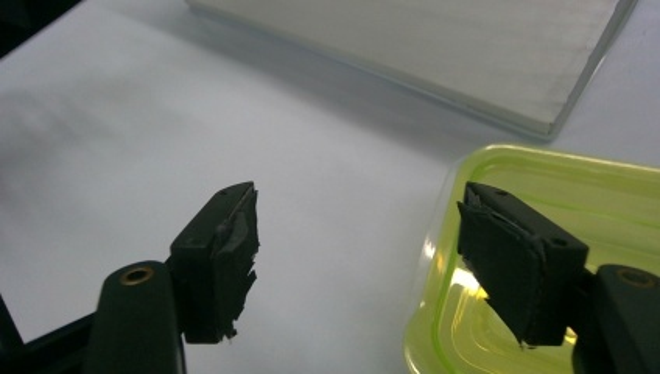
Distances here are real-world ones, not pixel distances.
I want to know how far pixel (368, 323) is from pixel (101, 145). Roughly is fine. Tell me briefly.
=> The Euclidean distance from pixel (368, 323) to pixel (101, 145) measures 11 in.
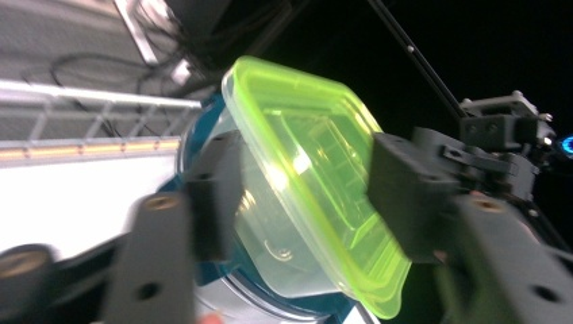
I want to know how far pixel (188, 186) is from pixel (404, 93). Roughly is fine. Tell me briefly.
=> The Euclidean distance from pixel (188, 186) to pixel (404, 93) measures 52 in.
